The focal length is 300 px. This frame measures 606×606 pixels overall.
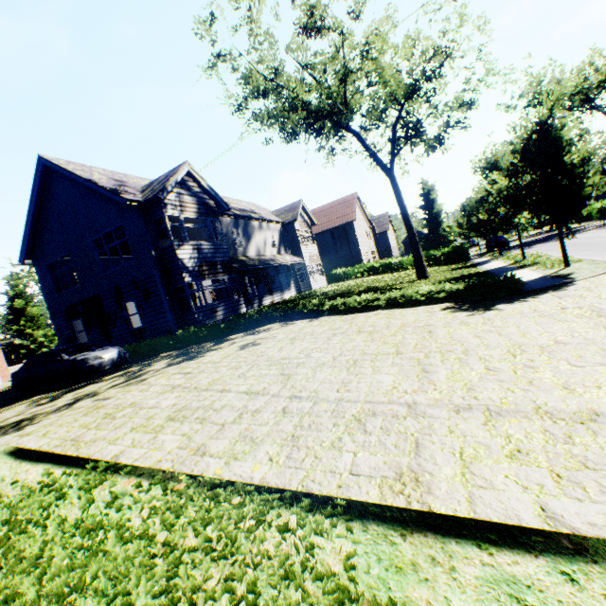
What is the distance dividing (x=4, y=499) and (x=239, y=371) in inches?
169

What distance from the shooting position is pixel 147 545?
9.26ft

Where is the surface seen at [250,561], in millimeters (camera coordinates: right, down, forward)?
(-438, 2151, 2525)

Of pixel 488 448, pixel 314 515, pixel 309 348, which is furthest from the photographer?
pixel 309 348

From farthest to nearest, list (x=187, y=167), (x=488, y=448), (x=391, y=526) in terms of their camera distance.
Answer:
(x=187, y=167) > (x=488, y=448) > (x=391, y=526)

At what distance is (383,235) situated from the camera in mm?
64375

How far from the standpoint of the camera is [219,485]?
11.4 feet

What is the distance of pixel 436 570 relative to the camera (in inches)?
85.7

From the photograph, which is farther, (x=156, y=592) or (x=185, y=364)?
(x=185, y=364)

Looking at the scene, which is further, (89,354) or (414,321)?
(89,354)

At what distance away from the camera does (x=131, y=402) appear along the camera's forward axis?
6637 millimetres

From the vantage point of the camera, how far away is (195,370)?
8.31 m

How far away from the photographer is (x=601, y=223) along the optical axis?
30.3 meters

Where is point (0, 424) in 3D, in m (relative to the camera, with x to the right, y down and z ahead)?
(-7.93, 3.19, 7.94)

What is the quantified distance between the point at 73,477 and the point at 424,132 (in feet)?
74.5

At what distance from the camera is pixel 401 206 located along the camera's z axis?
20469 mm

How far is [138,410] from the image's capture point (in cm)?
609

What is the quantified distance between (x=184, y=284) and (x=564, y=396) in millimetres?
14695

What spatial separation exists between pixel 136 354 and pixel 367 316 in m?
11.8

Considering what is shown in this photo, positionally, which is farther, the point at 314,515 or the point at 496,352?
the point at 496,352

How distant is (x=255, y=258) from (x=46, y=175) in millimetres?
12666

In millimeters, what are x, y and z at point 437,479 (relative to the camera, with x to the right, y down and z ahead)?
(1259, 1647, 2826)

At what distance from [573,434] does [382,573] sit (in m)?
2.43
